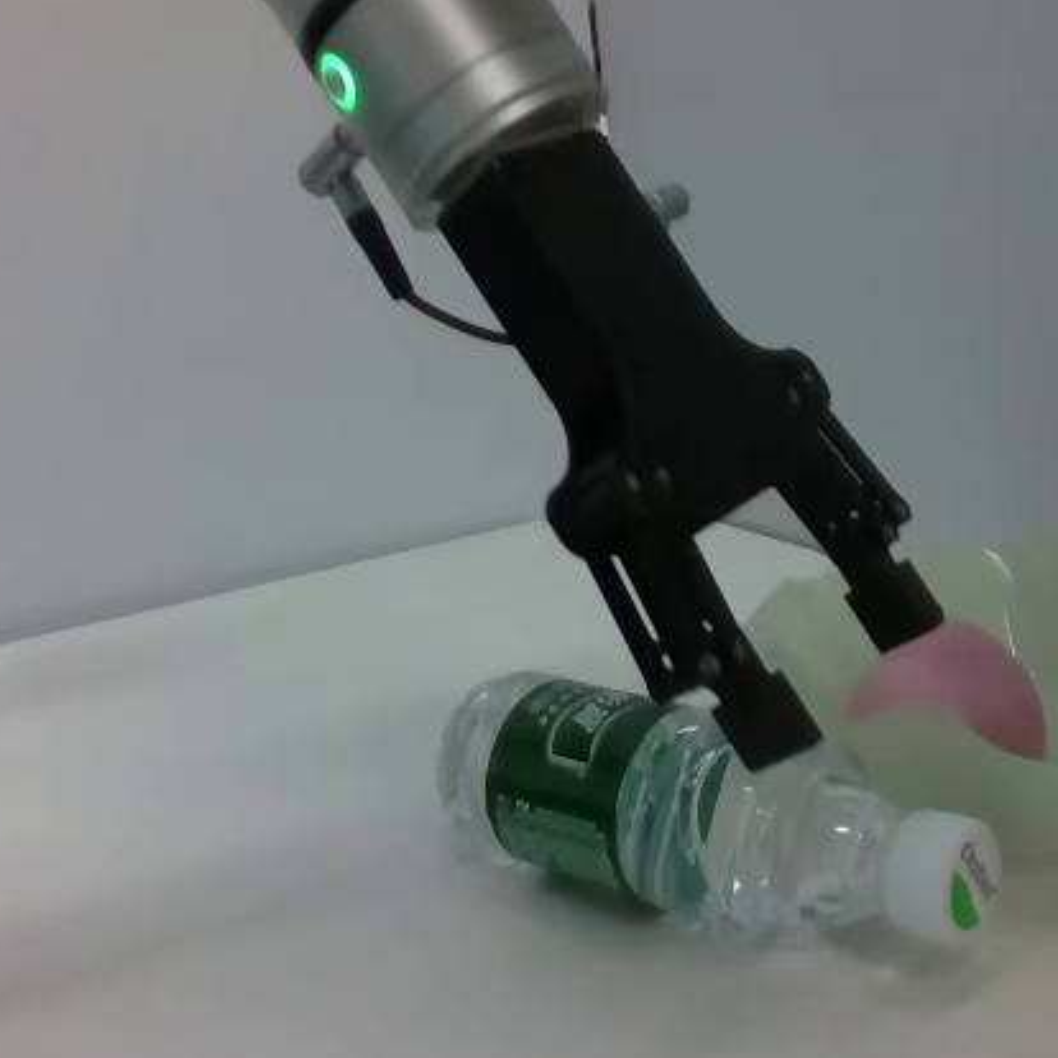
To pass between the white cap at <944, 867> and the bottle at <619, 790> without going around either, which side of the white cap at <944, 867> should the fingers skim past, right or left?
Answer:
Left
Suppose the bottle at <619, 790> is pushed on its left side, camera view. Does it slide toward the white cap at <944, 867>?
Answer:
Yes
